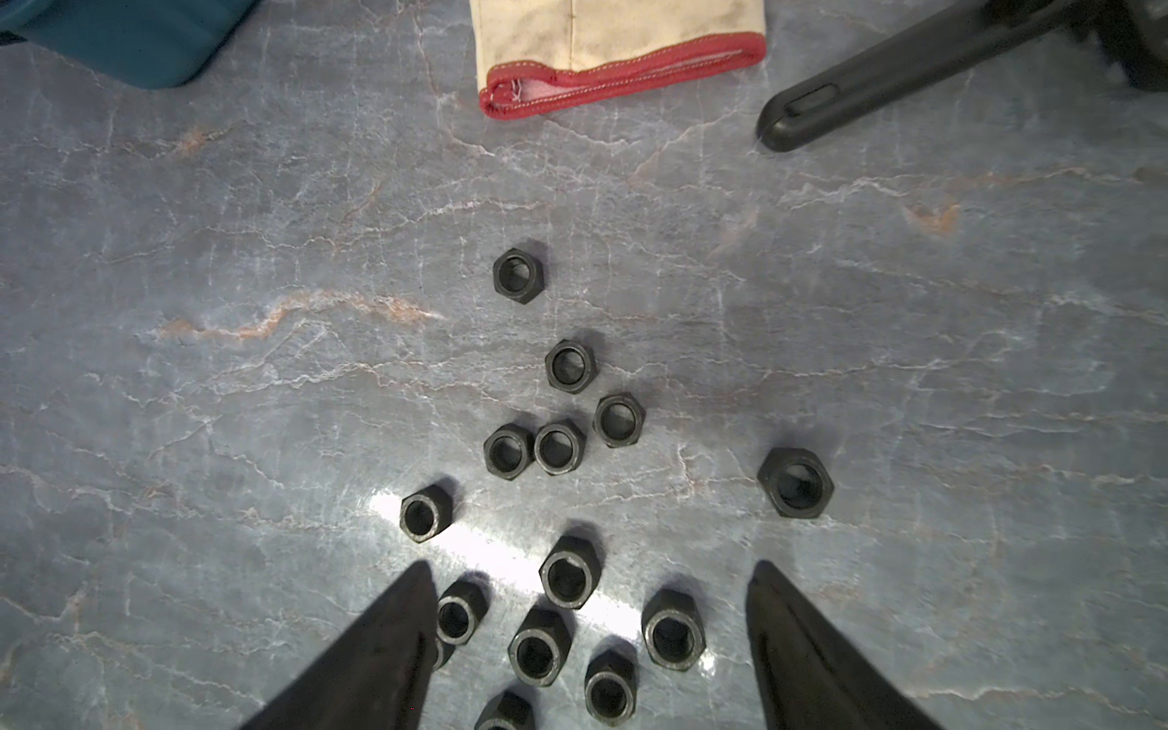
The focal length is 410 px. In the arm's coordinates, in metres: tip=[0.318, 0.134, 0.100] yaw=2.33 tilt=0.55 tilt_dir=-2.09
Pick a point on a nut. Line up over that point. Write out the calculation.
Nut: pixel (671, 622)
Where the gripper would land: (620, 492)
Error right in the picture ≈ 0.022 m
Error up in the picture ≈ -0.048 m
Picture right, in the arm's axes = (cos(yaw), sin(yaw)) = (cos(2.33), sin(2.33)) = (-0.688, 0.725)
Picture up, in the arm's axes = (-sin(yaw), cos(yaw)) = (-0.725, -0.688)
Move = error right · picture right + error up · picture up = 0.022 · (-0.688, 0.725) + (-0.048) · (-0.725, -0.688) = (0.020, 0.049) m
New position = tip + move = (0.318, 0.134) + (0.020, 0.049) = (0.338, 0.183) m
Distance to move = √(0.020² + 0.049²) = 0.053 m
Lined up before the move (within 0.02 m)? 0.053 ≥ 0.02, so no
